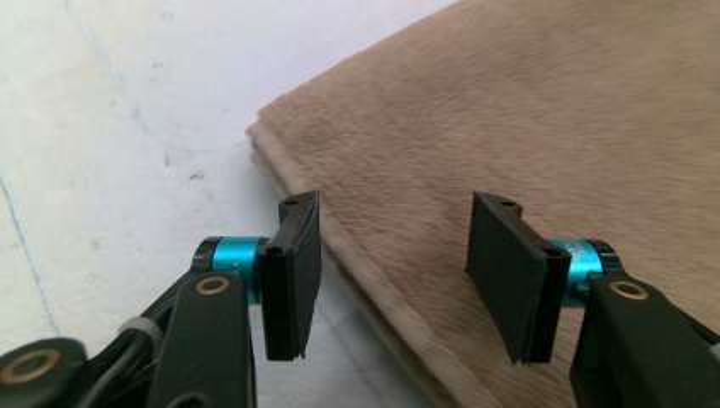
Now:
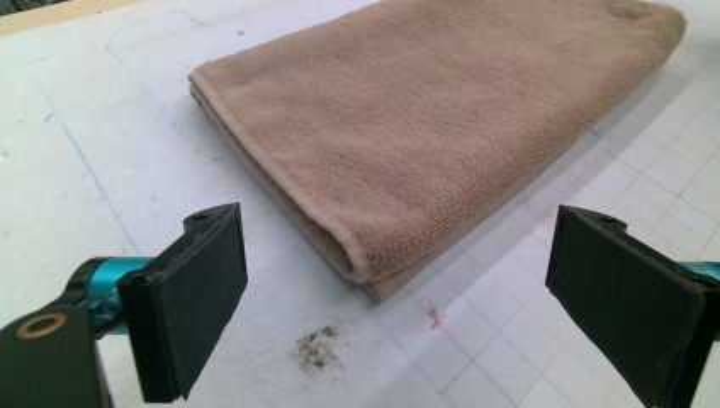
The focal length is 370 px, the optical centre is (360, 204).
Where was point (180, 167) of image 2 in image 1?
[141, 188]
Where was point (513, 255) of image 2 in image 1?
hidden
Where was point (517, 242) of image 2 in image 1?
hidden
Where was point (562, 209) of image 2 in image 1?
on the gripper
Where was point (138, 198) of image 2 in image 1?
[73, 243]
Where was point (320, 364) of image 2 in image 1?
out of view
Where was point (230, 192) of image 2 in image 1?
hidden
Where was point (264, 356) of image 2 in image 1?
out of view
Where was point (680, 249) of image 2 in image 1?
out of view
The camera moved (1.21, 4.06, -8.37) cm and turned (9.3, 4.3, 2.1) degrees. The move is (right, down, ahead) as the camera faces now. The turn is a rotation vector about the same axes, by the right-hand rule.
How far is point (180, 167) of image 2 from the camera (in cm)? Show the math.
Match in image 1: (141, 188)
Lens distortion: small
With the camera's turn undone = (141, 188) rotated by (-9.3, -4.3, -2.1) degrees = (100, 258)
Shift in y = 258 − 167 = 91 px
Pixels from centre = 258 − 204 = 54 px
Depth = (focal length × move down − pixels from centre × move ahead) ÷ shift = (370 × 4.06 − 54 × (-8.37)) ÷ 91 = (1502.2 − (-451.98)) ÷ 91 = 1954.18 ÷ 91 = 21.5 cm
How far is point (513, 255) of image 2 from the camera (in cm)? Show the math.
Match in image 1: hidden, so can't triangulate
Depth by eye ≈ 19.5 cm
